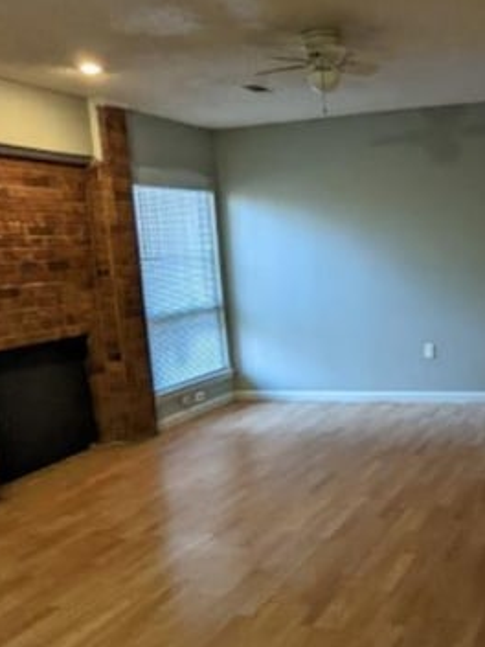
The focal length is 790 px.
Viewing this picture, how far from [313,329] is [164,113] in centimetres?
211

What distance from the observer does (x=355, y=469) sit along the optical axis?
4784 millimetres

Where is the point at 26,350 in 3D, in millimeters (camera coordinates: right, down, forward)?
(-1343, 201, 5409)

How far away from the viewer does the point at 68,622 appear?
3.06 meters

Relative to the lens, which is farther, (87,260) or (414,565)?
(87,260)

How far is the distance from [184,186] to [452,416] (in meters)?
2.91

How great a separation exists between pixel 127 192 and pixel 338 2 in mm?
2773

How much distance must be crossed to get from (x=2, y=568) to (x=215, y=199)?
4333 millimetres

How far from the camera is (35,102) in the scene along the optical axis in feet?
18.0

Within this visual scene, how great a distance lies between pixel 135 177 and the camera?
248 inches

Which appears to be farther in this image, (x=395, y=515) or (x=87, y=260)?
(x=87, y=260)

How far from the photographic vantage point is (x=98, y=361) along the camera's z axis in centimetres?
594

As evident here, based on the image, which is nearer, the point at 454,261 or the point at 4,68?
the point at 4,68

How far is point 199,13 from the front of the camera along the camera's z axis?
3823 millimetres

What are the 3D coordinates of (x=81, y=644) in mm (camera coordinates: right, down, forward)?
(-565, 1152, 2857)

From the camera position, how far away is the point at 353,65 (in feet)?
16.2

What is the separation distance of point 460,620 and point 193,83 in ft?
12.7

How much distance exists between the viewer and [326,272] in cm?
694

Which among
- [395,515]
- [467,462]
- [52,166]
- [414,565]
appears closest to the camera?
[414,565]

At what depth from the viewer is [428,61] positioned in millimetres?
4829

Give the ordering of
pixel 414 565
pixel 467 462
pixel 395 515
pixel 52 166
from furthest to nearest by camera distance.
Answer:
pixel 52 166
pixel 467 462
pixel 395 515
pixel 414 565

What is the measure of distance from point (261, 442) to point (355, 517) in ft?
6.19

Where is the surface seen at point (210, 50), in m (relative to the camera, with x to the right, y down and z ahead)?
(-0.14, -1.43, 4.53)
